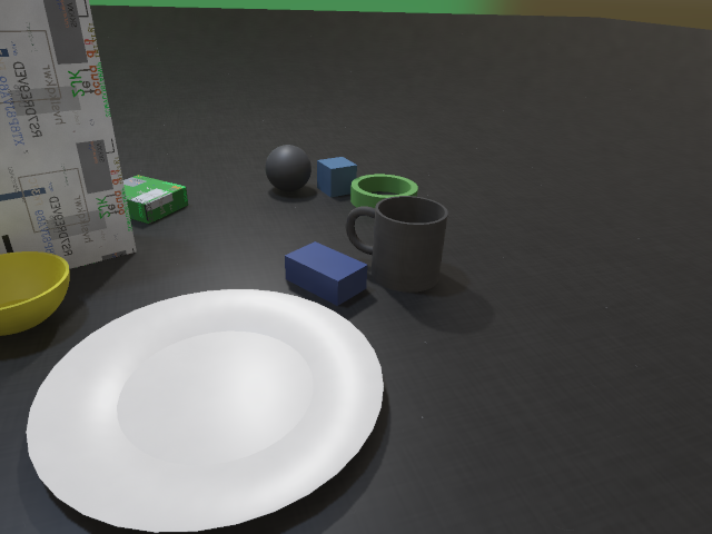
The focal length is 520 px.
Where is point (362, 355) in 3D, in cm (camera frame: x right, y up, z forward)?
(0.5, -7.2, 41.8)

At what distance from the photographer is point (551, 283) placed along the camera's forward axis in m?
0.559

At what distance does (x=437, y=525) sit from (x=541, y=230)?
465 mm

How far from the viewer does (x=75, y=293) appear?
505mm

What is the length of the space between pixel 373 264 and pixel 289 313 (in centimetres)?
11.9

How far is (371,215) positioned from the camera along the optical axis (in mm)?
544

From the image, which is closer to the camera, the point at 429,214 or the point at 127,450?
the point at 127,450

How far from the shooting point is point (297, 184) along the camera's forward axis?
0.736 meters

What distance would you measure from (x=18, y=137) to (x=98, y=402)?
0.868 ft

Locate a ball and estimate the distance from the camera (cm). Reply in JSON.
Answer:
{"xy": [288, 168], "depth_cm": 71.9}

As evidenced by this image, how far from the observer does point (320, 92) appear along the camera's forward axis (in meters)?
1.410

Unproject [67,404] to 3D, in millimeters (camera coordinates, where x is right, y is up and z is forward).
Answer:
(-202, -96, 361)

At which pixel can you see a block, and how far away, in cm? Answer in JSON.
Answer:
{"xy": [336, 176], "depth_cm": 73.8}

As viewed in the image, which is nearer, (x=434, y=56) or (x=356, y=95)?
(x=356, y=95)

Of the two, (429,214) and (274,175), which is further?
(274,175)

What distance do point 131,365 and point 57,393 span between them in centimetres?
5.5

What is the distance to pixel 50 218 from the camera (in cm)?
51.2

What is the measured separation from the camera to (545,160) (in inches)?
37.31

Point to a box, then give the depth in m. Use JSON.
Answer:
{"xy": [152, 198], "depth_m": 0.648}

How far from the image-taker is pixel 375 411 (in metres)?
0.364
